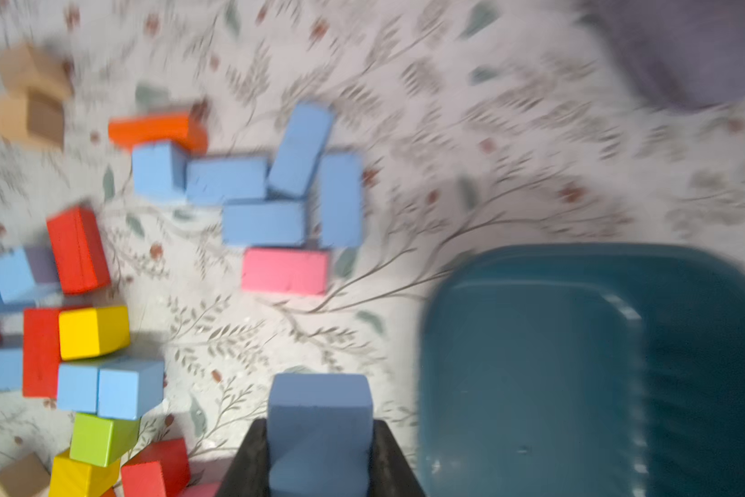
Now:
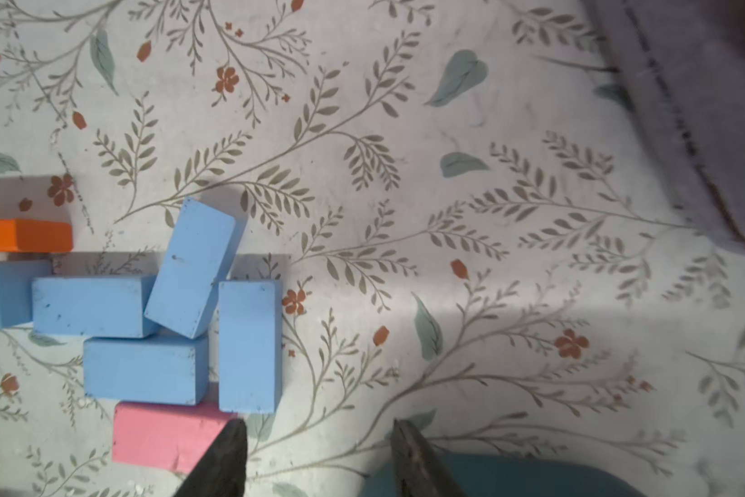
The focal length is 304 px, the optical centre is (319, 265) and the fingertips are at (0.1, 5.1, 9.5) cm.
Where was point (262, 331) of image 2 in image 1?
[350, 188]
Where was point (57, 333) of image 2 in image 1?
[202, 201]
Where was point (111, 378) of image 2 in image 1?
[243, 229]
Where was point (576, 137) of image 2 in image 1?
[563, 52]
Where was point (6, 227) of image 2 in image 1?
[179, 120]
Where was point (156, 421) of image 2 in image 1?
[274, 258]
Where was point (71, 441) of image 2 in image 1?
[202, 291]
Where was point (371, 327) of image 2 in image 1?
[425, 191]
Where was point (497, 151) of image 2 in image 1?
[509, 64]
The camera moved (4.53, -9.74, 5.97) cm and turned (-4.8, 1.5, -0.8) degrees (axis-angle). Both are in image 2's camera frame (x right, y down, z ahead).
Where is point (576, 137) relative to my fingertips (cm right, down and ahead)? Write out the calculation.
Same point in image 1: (563, 52)
Lens distortion: small, but non-square pixels can throw off triangulation
Depth ≈ 14.6 cm
Right of the camera ≈ 12.4 cm
Down from the camera ≈ -5.8 cm
From the fingertips = (right, down, depth) − fingertips = (12.4, -5.8, 14.6) − (0.1, 5.1, 9.5) = (12.3, -10.9, 5.1) cm
Would the fingertips close on that exact spot? no
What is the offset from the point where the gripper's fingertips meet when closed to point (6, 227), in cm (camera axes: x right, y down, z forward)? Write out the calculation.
Same point in image 1: (179, 120)
Lens distortion: small
Corrected for the turn = (179, 120) rotated by (4.8, -1.5, 0.8) degrees = (165, 83)
Disparity in x = 165 − 6 = 159 px
Pixels from centre = 165 − 319 = -154 px
Depth = (focal length × move right − pixels from centre × move ahead) ÷ disparity = (304 × 4.53 − (-154) × 5.97) ÷ 159 = (1377.12 − (-919.38)) ÷ 159 = 2296.5 ÷ 159 = 14.4 cm
Right of the camera = (x − centre x) × depth ÷ focal length = (6 − 319) × 14.4 ÷ 304 = -14.8 cm
Down from the camera = (y − centre y) × depth ÷ focal length = (227 − 265) × 14.4 ÷ 304 = -1.8 cm
From the fingertips = (right, down, depth) − fingertips = (-14.8, -1.8, 14.4) − (0.1, 5.1, 9.5) = (-14.9, -6.9, 4.9) cm
Would the fingertips close on that exact spot? no
